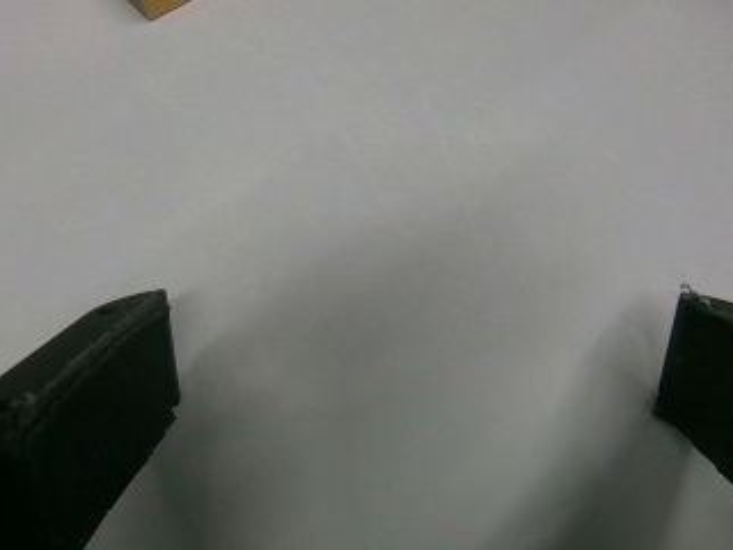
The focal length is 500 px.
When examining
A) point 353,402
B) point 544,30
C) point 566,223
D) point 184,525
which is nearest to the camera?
point 184,525

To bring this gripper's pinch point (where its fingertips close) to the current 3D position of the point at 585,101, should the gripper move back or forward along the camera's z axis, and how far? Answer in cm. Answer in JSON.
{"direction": "forward", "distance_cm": 2.4}

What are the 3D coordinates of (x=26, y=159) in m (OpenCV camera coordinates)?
(-0.077, -0.026, 0.113)

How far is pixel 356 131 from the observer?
134mm

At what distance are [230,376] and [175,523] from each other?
2.4 cm

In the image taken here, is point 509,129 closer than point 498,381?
No

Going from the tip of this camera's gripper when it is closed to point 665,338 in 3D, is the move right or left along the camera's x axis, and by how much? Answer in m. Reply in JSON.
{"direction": "right", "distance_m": 0.048}

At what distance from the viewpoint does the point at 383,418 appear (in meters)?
0.098

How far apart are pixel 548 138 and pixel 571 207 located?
0.022 meters

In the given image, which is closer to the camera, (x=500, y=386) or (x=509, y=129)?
(x=500, y=386)

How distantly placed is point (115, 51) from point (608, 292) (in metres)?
0.149

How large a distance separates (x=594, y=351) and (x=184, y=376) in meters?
0.077

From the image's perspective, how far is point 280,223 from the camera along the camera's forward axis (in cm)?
11.8

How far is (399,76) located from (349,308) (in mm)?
71

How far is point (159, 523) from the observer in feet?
0.260

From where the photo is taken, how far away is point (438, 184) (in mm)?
127

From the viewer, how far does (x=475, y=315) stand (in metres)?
0.113

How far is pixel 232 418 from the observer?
8.6 centimetres

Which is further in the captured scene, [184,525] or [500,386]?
[500,386]

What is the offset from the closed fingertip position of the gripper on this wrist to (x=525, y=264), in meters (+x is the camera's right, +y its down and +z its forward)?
(0.027, -0.010, 0.005)

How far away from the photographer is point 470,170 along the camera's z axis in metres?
0.129

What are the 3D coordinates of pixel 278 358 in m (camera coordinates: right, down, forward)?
(-0.018, 0.017, 0.103)

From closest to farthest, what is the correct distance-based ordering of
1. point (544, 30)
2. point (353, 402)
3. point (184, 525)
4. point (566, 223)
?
point (184, 525), point (353, 402), point (566, 223), point (544, 30)

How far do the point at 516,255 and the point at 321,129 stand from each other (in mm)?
61

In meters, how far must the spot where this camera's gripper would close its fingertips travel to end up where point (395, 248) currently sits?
0.016

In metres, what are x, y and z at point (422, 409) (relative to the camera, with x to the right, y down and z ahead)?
(0.012, 0.027, 0.101)

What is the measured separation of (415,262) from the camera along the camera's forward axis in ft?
0.389
